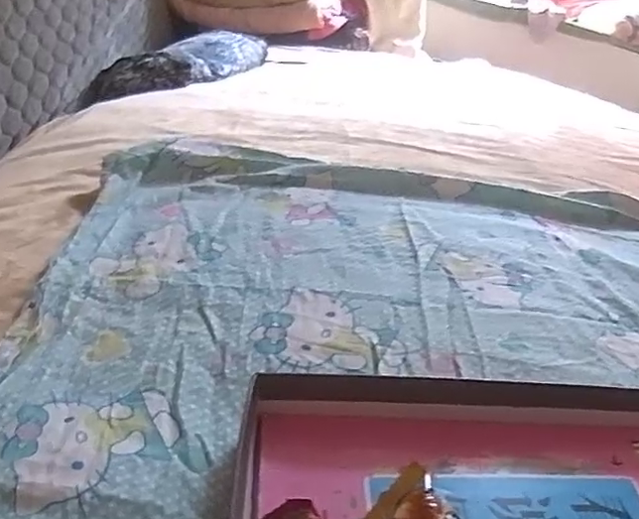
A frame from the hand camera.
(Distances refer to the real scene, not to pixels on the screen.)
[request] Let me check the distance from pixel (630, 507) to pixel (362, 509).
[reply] 16 cm.
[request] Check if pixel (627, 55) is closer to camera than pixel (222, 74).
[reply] Nope.
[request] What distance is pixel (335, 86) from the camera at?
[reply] 123 cm.
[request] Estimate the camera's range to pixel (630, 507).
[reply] 30 cm.
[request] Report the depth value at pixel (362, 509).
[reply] 29 cm.
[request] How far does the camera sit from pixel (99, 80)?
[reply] 117 cm.
